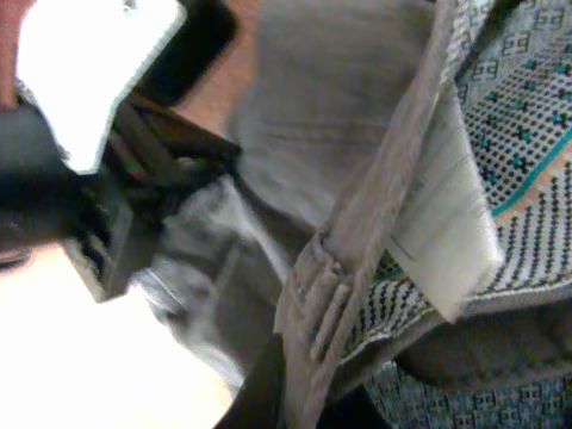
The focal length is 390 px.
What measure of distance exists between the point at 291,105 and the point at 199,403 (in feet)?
0.710

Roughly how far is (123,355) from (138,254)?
199 millimetres

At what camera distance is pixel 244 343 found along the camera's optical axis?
0.247 meters

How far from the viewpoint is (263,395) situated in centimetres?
6.4

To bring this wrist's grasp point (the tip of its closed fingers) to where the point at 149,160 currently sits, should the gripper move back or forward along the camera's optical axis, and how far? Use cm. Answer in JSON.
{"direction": "forward", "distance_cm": 5.5}

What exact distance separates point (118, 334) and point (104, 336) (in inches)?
0.70

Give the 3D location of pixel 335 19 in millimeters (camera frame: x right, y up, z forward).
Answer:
(27, 105, 205)

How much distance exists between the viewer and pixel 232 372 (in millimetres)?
255

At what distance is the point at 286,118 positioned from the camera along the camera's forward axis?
225 mm

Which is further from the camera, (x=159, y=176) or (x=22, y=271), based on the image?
(x=22, y=271)

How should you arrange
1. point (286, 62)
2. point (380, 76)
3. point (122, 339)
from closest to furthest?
point (380, 76), point (286, 62), point (122, 339)

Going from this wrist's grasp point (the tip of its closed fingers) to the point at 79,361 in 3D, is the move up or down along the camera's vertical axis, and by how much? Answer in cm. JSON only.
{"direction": "down", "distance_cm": 9.4}

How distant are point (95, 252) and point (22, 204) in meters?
0.034

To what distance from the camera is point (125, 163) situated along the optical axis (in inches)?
5.65

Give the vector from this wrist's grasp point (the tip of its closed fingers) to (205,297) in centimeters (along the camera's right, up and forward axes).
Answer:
(-5.7, -2.1, 16.7)

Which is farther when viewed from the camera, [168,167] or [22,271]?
[22,271]

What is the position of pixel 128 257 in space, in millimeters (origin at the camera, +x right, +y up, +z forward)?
(-61, -17, 153)

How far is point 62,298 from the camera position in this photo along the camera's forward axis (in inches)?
13.64

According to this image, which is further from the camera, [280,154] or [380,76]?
[280,154]

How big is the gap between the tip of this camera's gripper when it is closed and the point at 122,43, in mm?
108

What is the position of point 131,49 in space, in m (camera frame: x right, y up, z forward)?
(-0.049, 0.053, 0.124)

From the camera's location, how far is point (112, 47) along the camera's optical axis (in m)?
0.125

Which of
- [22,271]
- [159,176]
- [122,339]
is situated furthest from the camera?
[22,271]

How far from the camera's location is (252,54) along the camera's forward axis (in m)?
0.233

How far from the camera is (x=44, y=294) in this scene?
0.359 metres

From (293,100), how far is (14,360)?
38.4cm

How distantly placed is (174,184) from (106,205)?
25 mm
